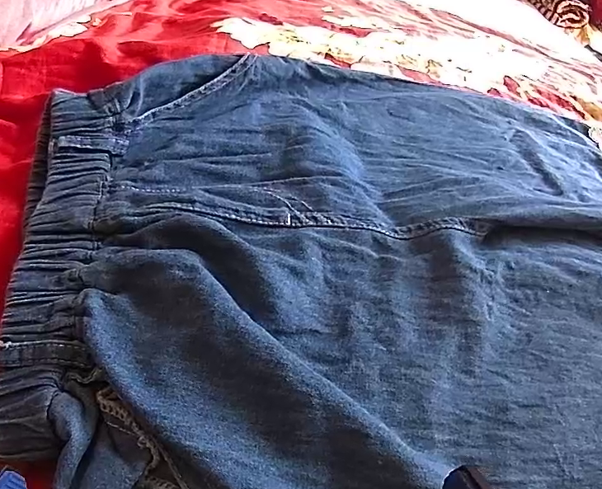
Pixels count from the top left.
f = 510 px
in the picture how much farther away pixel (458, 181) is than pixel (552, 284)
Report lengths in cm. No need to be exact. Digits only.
5
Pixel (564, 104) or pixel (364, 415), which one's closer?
pixel (364, 415)
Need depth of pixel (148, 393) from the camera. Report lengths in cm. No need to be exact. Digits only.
15
